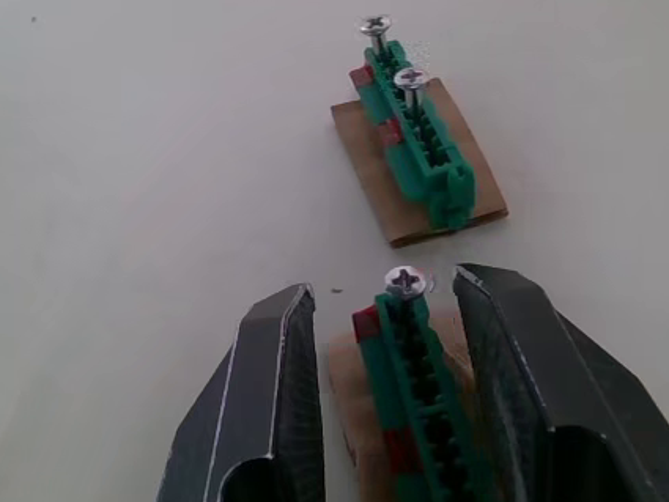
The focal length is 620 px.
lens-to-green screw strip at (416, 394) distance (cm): 9
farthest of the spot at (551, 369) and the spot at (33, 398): spot at (33, 398)
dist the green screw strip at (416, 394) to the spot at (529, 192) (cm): 6
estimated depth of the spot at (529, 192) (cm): 13
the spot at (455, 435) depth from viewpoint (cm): 9
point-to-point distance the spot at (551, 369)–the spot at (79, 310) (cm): 9
